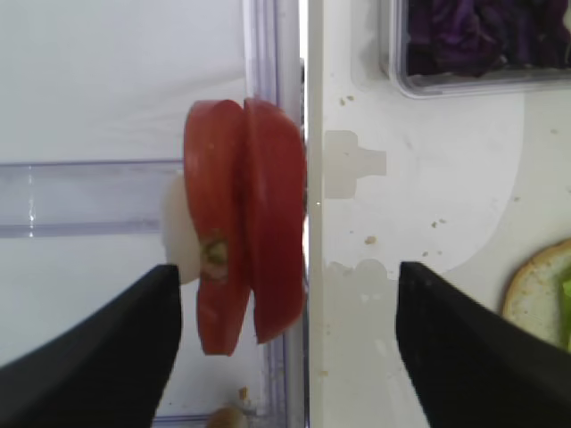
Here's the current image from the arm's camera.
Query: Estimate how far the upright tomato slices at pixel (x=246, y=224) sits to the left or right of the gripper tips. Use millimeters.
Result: 14 millimeters to the left
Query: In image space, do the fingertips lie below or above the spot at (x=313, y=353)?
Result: above
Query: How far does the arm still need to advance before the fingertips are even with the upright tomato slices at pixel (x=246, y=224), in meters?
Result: 0.027 meters
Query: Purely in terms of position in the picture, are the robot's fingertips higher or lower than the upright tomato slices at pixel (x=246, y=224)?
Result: lower
